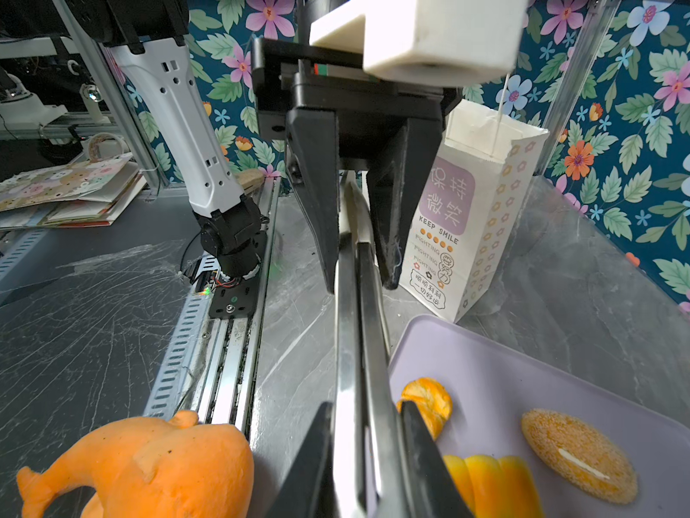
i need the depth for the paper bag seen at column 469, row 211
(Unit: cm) 33 centimetres
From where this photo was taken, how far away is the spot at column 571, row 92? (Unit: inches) 26 inches
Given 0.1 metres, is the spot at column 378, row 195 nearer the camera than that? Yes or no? no
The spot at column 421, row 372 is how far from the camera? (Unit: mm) 411 millimetres
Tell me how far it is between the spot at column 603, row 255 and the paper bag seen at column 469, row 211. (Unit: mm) 436 millimetres
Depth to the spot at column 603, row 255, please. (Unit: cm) 55 centimetres
